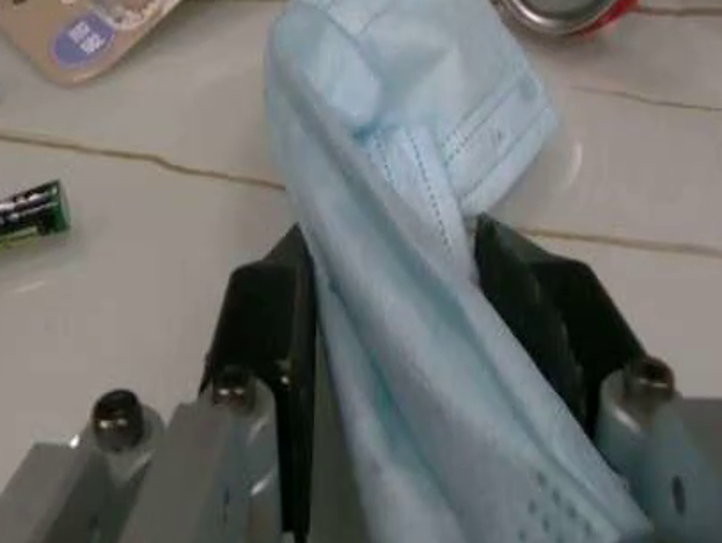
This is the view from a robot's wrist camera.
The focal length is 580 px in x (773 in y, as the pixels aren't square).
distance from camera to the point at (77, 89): 17.3 centimetres
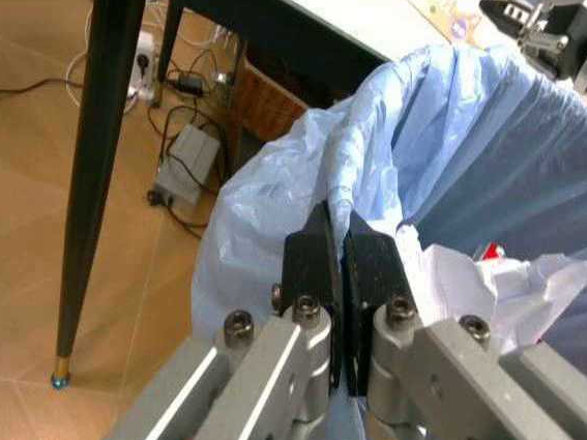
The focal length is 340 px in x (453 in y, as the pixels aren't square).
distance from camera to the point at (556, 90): 20.2 centimetres
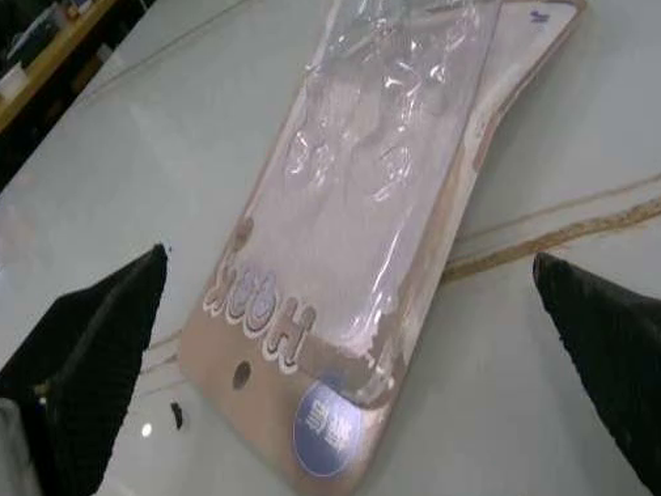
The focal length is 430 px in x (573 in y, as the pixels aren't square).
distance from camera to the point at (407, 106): 15.0 centimetres
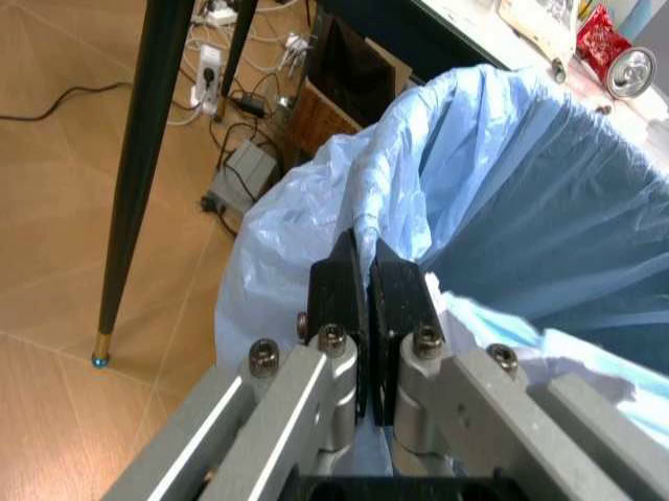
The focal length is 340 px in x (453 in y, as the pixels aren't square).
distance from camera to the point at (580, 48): 51.8 centimetres
